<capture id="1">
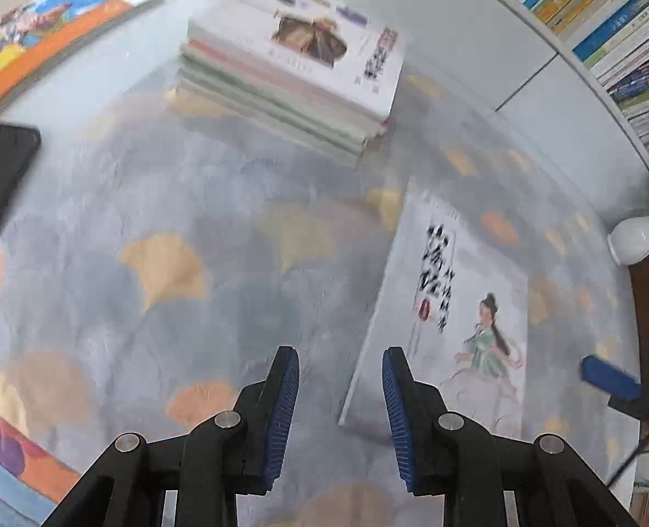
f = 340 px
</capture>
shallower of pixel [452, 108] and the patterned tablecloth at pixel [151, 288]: patterned tablecloth at pixel [151, 288]
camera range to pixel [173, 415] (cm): 15.7
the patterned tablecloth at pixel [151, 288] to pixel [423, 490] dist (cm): 17.3
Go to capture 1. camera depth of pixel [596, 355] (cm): 33.6
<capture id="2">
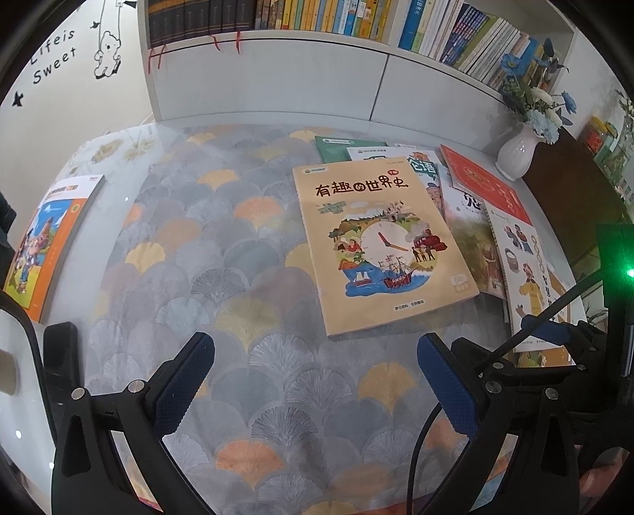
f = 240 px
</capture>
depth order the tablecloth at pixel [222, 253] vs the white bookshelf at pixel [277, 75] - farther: white bookshelf
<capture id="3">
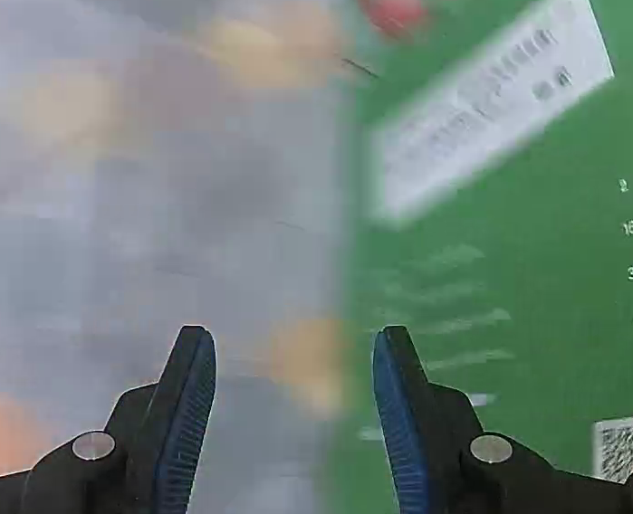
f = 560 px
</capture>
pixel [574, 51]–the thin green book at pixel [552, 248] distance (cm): 7.2
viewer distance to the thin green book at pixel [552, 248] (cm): 16.7
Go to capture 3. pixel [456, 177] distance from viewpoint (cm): 20.2
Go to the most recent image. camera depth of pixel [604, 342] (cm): 14.7
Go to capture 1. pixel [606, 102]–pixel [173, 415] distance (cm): 70.7
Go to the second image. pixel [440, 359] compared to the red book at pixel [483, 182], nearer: pixel [440, 359]
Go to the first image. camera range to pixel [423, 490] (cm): 6.2
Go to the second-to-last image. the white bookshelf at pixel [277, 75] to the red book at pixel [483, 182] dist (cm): 43.3
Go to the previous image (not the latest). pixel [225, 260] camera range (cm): 23.8
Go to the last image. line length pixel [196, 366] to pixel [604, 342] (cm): 11.7
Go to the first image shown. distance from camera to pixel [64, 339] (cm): 14.6
